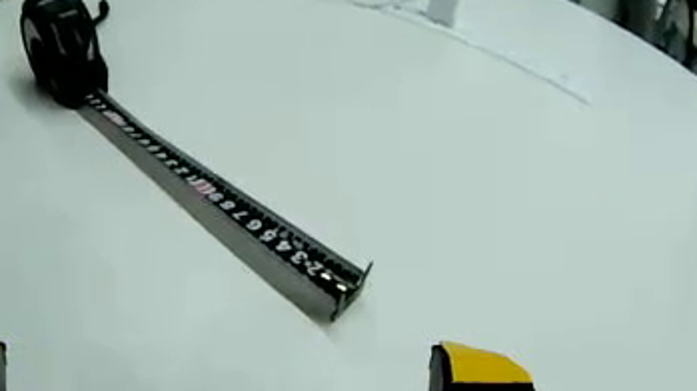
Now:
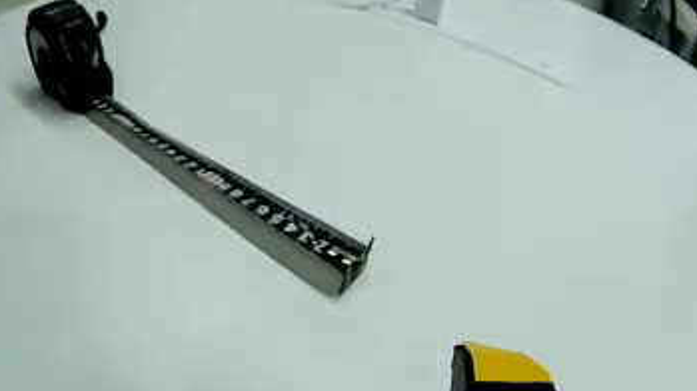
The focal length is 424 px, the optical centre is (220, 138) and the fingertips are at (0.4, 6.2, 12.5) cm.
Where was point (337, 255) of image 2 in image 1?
[331, 279]
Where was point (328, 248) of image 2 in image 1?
[322, 271]
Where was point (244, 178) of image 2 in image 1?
[237, 188]
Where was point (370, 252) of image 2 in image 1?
[367, 278]
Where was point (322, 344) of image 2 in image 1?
[313, 366]
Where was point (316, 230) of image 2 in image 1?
[311, 250]
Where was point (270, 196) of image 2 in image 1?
[264, 210]
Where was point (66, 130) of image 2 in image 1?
[58, 126]
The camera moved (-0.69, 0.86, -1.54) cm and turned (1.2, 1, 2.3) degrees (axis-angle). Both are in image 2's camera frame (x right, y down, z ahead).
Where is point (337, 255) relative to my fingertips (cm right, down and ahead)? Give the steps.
Same point in image 1: (331, 279)
Lens distortion: too large to triangulate
Estimated depth ≈ 19.4 cm
Right of the camera ≈ 5.7 cm
Down from the camera ≈ 5.7 cm
From the fingertips = (right, down, depth) − fingertips = (5.7, 5.7, 19.4) − (0.4, 6.2, 12.5) = (5.3, -0.5, 6.9) cm
Is that point where the fingertips would close? no
